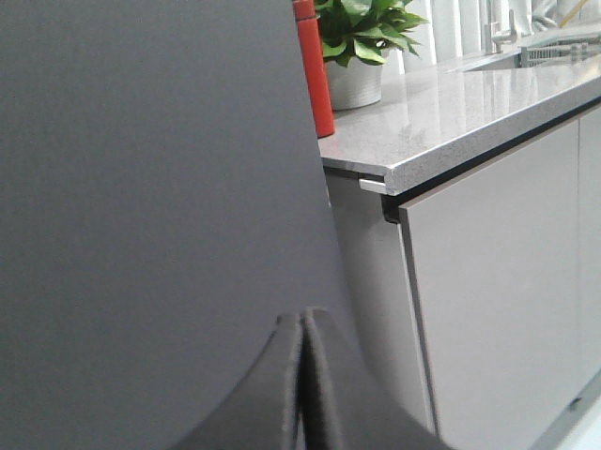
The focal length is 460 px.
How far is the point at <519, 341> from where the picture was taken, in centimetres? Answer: Roughly 103.0 centimetres
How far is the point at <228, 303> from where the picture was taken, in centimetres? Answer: Roughly 54.0 centimetres
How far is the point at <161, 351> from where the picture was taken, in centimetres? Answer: Roughly 48.5 centimetres
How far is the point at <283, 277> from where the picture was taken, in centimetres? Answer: Roughly 59.5 centimetres
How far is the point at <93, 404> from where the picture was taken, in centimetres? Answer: Roughly 43.7 centimetres
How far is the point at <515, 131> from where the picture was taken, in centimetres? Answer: Roughly 86.2 centimetres
